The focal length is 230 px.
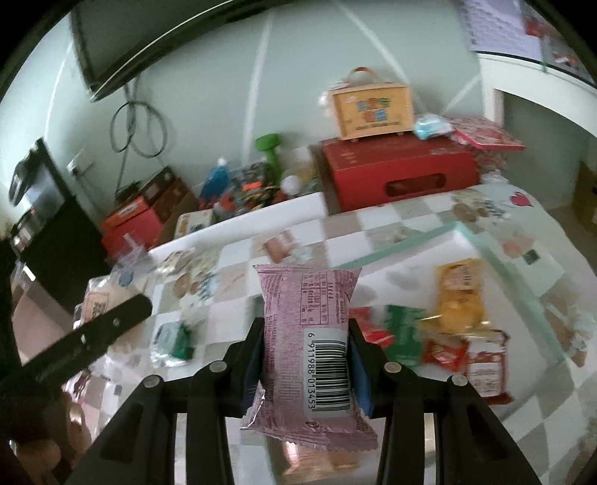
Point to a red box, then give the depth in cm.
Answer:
[399,172], 40.3 cm

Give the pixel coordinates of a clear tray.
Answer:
(485,246)

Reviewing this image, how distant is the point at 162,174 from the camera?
0.572m

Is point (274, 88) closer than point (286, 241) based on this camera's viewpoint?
No

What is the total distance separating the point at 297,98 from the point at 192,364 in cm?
64.2

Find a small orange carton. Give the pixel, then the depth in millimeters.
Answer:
(373, 108), 443 millimeters

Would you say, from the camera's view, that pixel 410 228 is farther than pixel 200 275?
No

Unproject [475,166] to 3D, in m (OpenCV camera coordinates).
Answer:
(0.389, -0.217, 0.375)

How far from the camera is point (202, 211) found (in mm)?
541

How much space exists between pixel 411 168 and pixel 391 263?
0.823ft

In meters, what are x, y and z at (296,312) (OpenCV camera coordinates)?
(-0.003, 0.023, 0.107)

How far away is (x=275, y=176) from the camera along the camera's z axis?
60.5 centimetres

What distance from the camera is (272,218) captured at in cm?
40.8

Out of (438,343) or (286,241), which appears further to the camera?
(286,241)

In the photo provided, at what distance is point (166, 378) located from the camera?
25.1cm

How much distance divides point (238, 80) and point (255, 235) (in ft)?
1.469

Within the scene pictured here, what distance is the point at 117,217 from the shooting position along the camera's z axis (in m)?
0.517

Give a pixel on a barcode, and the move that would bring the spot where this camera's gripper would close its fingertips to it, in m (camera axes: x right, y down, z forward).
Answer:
[310,336], offset (0.002, -0.004, -0.029)

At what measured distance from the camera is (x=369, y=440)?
3.30 inches

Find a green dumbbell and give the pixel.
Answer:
(271, 149)

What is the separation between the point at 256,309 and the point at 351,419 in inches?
9.09

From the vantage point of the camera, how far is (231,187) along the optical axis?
60.6 centimetres
